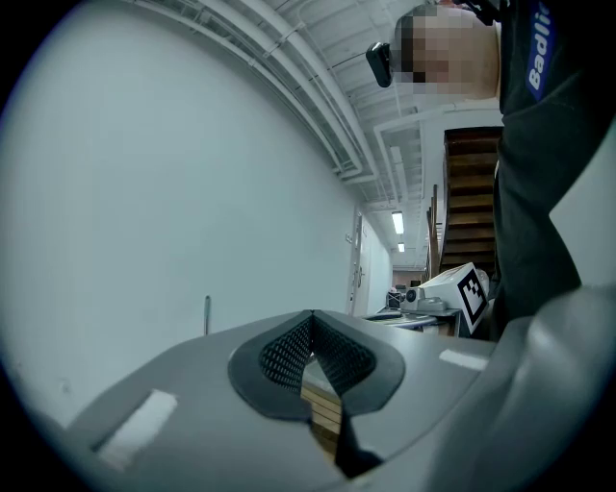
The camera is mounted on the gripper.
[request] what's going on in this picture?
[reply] it's a fisheye view over a grey gripper with black mesh fingers, in a white-walled indoor space with pipes overhead and a person in dark clothes leaning in at the right.
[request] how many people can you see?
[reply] there's just one person.
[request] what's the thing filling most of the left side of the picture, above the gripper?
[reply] a plain pale wall
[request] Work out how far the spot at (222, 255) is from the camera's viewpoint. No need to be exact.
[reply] 2 feet.
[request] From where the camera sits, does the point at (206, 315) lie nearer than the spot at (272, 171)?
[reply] Yes.
